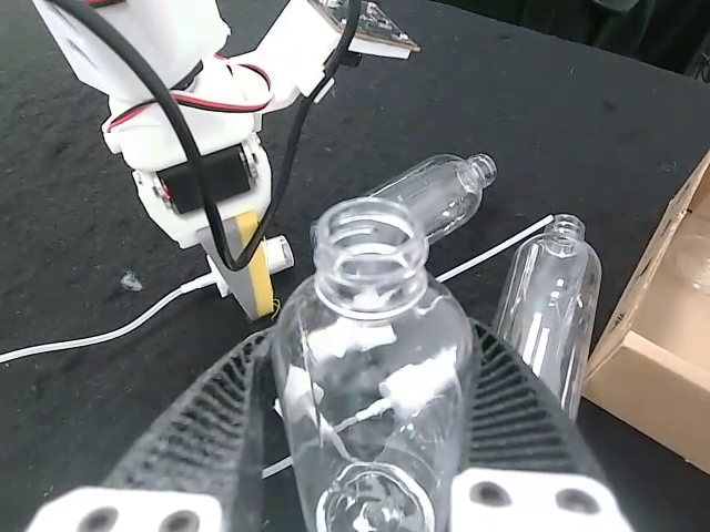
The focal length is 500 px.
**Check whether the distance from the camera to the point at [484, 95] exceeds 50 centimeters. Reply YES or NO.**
NO

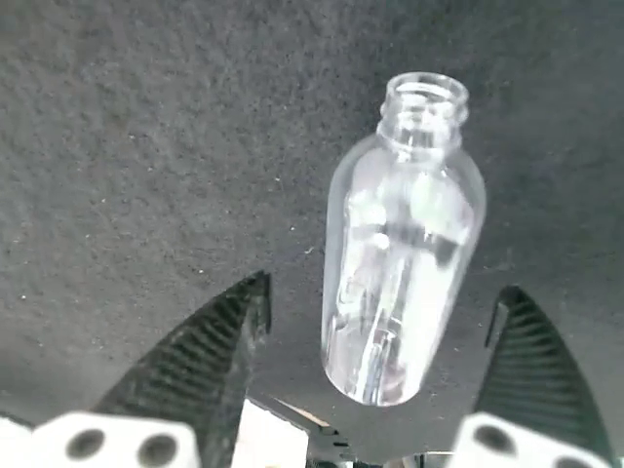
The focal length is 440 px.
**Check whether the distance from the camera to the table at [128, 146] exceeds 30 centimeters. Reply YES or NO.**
NO

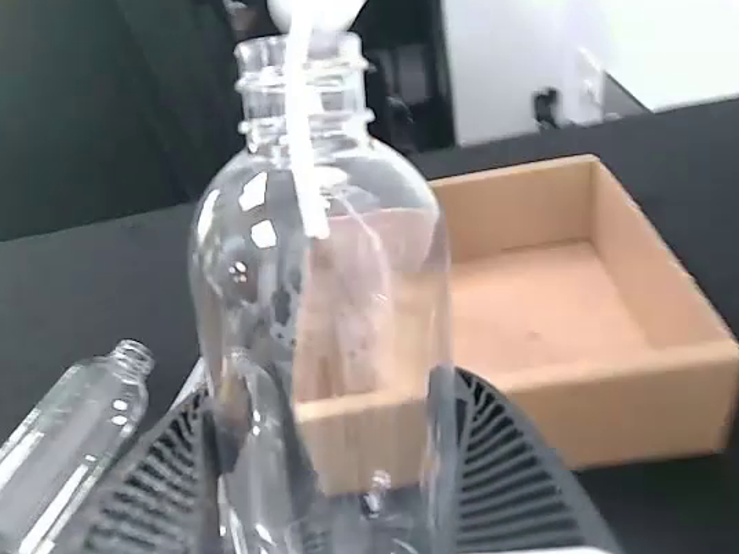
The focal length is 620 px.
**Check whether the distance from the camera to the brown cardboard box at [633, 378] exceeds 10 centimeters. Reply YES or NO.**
YES

